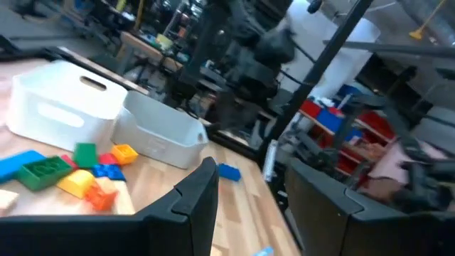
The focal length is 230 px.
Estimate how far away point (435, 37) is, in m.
2.892
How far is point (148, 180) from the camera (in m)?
0.426
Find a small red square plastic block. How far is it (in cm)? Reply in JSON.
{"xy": [106, 159], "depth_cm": 38.9}
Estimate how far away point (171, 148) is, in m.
0.498
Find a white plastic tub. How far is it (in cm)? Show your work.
Position in the image: (169, 145)
Opposite edges: (119, 115), (201, 149)
Apparent size = √((201 - 119)² + (149 - 115)²) = 89 px
Actual size ≈ 18.3 cm
Distance from the camera = focal length · actual size / apparent size = 230 · 18.3 / 89 = 47.3 cm
